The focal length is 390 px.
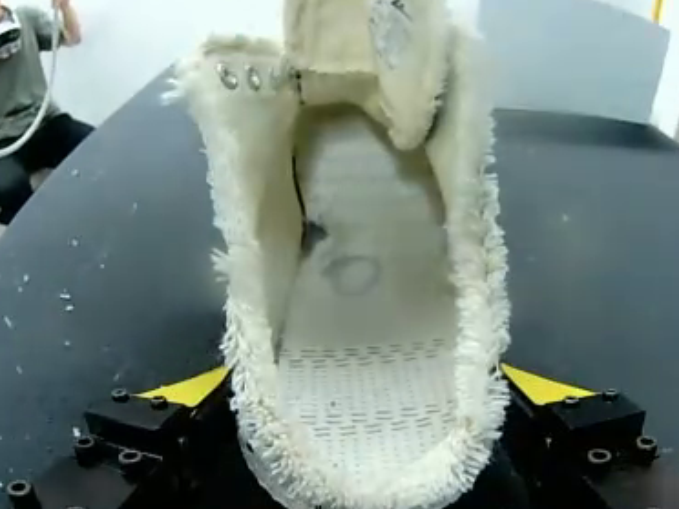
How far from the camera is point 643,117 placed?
1.194 ft

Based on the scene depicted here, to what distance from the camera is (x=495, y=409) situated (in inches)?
3.07

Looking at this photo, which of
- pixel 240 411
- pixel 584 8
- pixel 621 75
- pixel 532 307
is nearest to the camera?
pixel 240 411

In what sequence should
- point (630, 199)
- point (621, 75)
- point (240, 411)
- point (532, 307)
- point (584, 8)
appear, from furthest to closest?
point (621, 75) → point (584, 8) → point (630, 199) → point (532, 307) → point (240, 411)

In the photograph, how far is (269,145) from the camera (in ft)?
0.453

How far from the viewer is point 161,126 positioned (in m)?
0.308

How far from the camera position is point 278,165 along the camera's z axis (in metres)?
0.145

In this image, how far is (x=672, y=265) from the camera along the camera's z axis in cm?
16.6

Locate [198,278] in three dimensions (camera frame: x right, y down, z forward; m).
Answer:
(-0.063, 0.011, 0.163)

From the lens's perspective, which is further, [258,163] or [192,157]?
[192,157]

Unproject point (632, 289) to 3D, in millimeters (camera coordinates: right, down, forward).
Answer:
(147, 19, 153)

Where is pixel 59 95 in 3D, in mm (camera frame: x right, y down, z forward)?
(-1280, -687, 1287)

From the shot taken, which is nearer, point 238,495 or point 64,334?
point 238,495

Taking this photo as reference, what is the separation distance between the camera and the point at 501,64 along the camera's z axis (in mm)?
320

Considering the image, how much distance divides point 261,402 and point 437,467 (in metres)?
0.043

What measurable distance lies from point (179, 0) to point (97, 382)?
155.1cm

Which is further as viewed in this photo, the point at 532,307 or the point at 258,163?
the point at 532,307

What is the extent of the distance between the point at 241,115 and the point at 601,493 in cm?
14.0

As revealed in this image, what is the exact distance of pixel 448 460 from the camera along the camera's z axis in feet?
0.244

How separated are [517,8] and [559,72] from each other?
89 millimetres

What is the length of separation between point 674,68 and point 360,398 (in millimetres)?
2362

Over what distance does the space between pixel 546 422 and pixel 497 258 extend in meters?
0.043

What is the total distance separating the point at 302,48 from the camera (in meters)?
0.146
